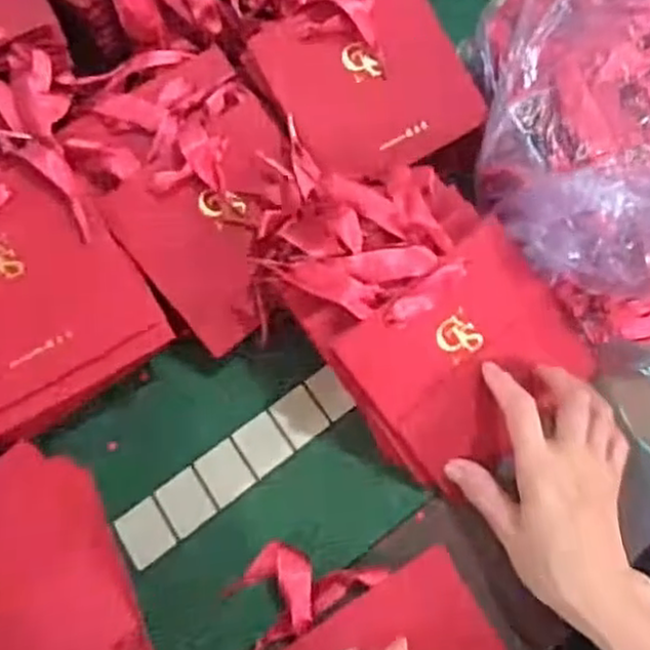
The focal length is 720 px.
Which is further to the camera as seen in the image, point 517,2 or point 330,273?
point 517,2

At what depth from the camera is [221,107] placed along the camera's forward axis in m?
0.542

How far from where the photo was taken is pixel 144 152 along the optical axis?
0.541 meters

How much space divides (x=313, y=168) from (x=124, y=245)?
14.2 cm

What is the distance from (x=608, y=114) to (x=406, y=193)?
148 millimetres

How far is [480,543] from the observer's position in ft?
1.553

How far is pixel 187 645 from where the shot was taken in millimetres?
491

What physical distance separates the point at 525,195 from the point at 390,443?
0.190m

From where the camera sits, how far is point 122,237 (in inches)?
20.72

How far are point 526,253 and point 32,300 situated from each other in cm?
33.2

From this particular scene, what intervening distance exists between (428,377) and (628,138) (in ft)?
0.688

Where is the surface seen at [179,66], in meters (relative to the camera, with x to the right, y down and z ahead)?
(-0.109, -0.204, 0.564)

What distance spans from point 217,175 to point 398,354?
0.622 ft

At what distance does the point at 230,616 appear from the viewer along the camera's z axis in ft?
1.621

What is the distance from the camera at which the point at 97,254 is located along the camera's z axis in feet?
1.704

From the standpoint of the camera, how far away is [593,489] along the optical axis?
43.1 centimetres

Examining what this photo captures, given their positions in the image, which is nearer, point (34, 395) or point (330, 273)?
point (330, 273)

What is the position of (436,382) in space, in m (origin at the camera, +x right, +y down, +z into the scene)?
(0.076, 0.036, 0.476)

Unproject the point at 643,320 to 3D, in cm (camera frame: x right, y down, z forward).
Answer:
(21.9, -0.4, 46.6)

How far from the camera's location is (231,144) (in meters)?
0.536
